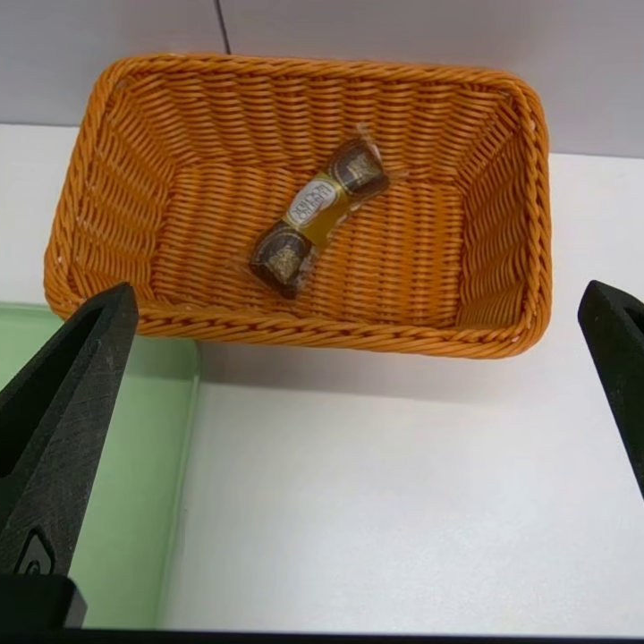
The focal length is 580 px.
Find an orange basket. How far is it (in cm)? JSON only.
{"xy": [212, 131], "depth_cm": 43.0}
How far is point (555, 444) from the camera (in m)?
0.384
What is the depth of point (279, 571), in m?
0.365
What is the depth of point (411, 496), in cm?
37.7
